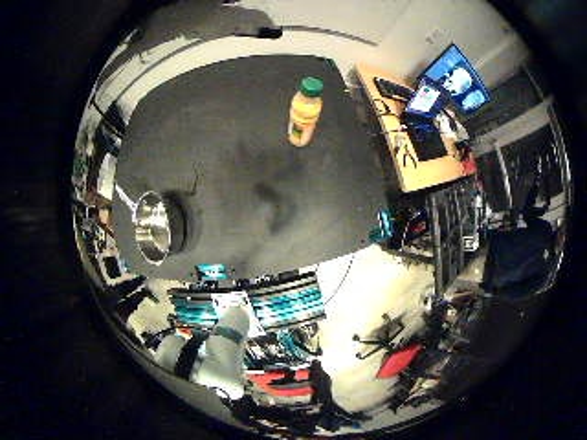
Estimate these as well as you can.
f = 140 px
The spot at pixel (343, 123) or the spot at pixel (402, 83): which one is nearer the camera? Tell me briefly.

Pretty sure it's the spot at pixel (343, 123).

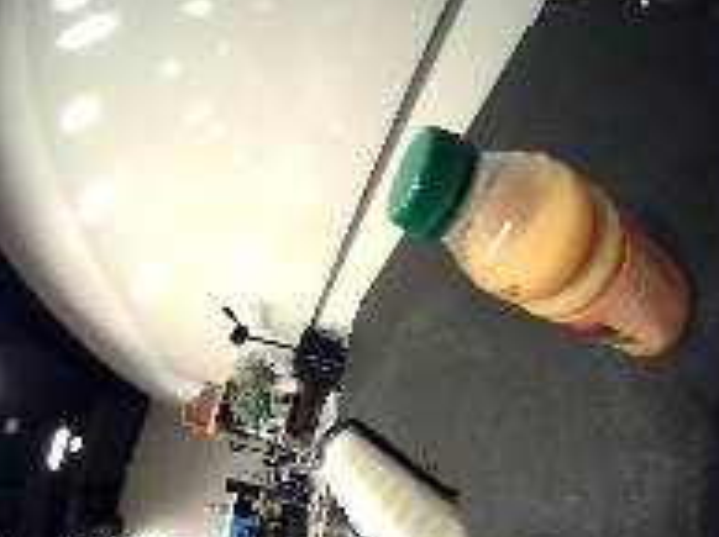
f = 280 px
The spot at pixel (261, 301) or the spot at pixel (150, 305): which one is nearer the camera? Tell me briefly.

Pretty sure it's the spot at pixel (261, 301).

